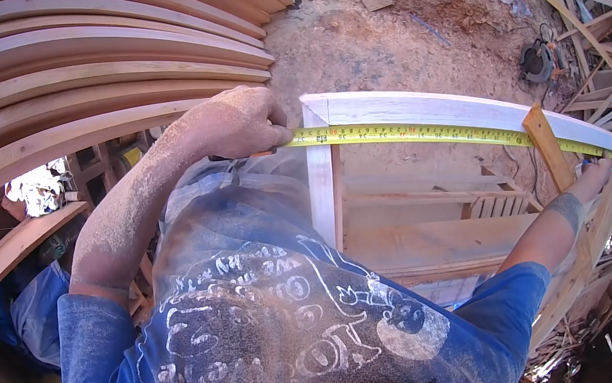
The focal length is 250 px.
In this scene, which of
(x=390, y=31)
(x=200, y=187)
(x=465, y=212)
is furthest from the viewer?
(x=390, y=31)

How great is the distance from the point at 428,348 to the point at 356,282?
0.094 meters

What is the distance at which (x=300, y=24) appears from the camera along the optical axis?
39.22 inches

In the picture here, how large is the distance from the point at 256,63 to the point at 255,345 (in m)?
1.092

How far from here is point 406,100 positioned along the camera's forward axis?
0.272 m

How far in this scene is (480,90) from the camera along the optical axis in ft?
3.372

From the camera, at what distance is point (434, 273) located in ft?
1.745

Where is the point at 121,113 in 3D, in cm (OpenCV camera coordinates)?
(-46.1, -20.2, 48.4)

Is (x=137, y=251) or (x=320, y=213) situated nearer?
(x=137, y=251)

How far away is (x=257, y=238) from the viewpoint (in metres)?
0.282

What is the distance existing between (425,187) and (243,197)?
1222 millimetres

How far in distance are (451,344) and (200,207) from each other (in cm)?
34.2

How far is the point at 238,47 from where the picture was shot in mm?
836

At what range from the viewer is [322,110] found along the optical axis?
0.286 metres

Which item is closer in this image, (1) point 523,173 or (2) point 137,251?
(2) point 137,251

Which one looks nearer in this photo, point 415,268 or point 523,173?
point 415,268

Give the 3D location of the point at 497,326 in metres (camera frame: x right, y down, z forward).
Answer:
(0.203, 0.139, 0.176)

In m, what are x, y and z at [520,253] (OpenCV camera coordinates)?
(0.316, 0.086, 0.260)

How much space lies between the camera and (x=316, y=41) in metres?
1.018

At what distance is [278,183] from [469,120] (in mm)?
371

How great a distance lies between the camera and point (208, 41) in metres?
0.660

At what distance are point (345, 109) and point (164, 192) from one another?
0.218 meters

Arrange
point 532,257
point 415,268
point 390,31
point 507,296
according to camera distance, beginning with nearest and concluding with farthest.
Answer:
point 507,296 → point 532,257 → point 415,268 → point 390,31
